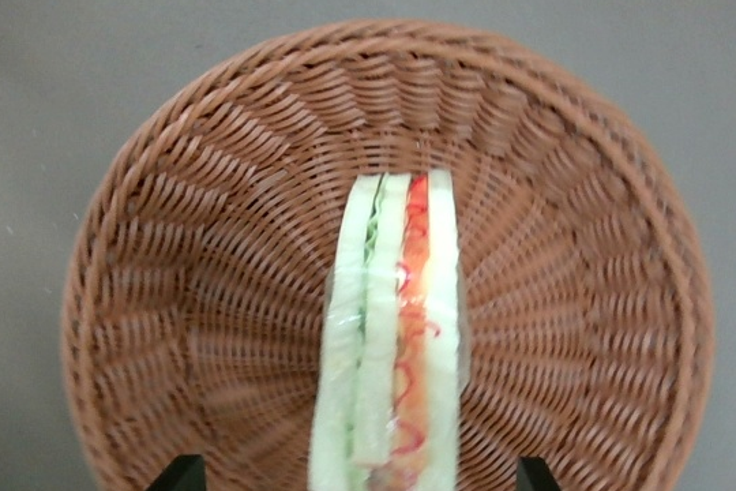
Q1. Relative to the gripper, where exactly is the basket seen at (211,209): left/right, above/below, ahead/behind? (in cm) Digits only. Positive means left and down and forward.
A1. (8.3, -7.8, 11.4)

